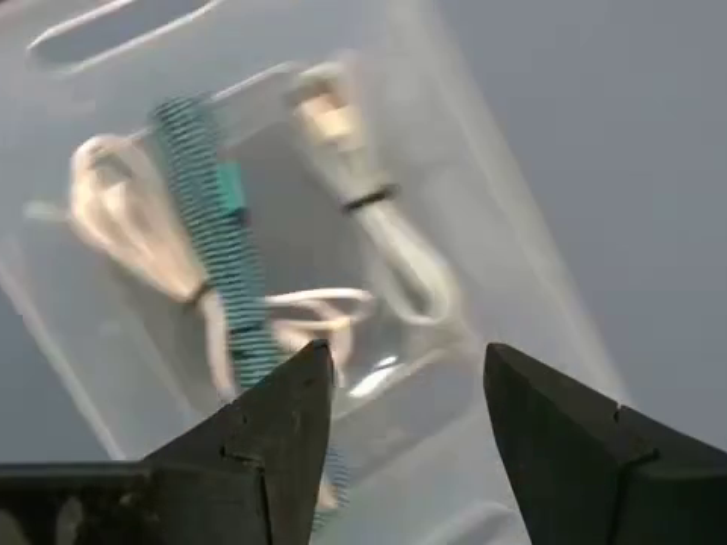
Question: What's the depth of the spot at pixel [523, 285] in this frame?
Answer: 246 mm

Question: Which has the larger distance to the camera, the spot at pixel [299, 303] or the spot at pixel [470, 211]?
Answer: the spot at pixel [470, 211]

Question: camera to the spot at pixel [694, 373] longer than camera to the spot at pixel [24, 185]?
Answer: yep

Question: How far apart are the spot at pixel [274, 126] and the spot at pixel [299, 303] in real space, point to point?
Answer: 88 mm

